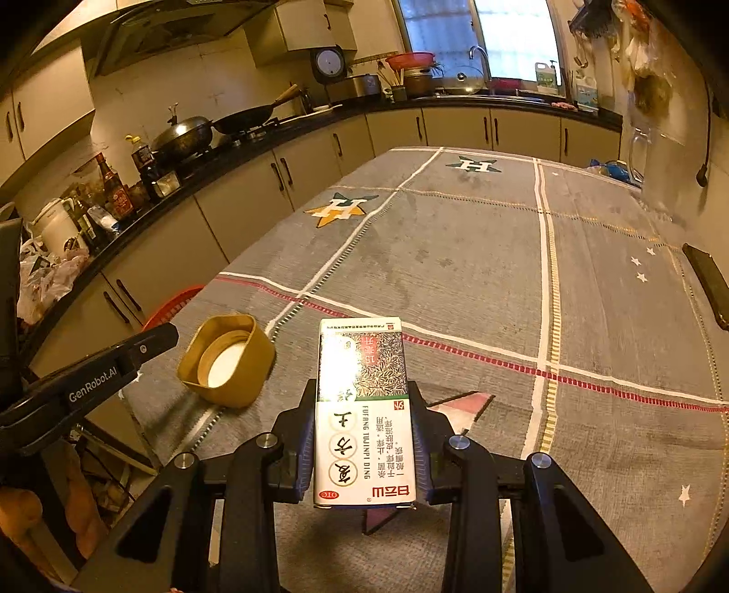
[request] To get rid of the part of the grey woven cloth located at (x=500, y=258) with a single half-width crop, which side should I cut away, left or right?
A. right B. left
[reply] A. right
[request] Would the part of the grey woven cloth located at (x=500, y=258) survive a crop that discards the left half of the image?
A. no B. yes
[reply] B. yes
